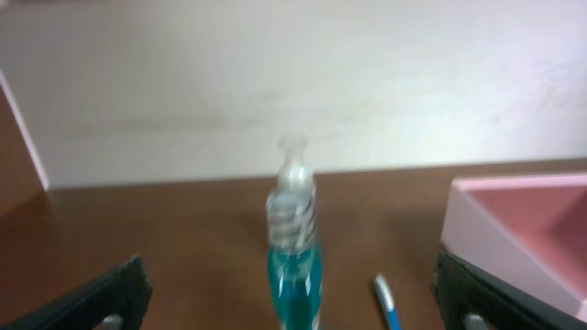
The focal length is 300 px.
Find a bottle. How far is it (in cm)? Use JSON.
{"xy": [294, 259], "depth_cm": 18.9}
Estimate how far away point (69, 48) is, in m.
0.547
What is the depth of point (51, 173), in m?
0.648
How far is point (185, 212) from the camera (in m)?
0.527
